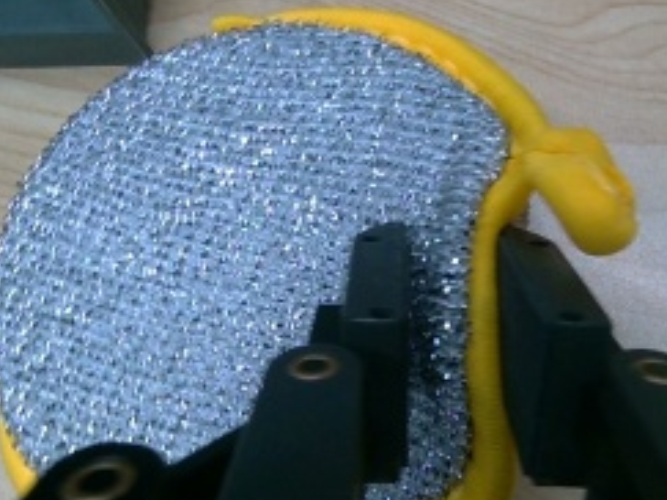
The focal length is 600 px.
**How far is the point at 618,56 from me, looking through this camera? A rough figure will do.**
Depth: 0.14 m.

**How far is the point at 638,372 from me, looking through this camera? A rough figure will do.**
Depth: 0.06 m.

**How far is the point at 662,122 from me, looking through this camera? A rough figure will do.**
Depth: 0.13 m.

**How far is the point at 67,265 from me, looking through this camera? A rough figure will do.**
Depth: 0.12 m.

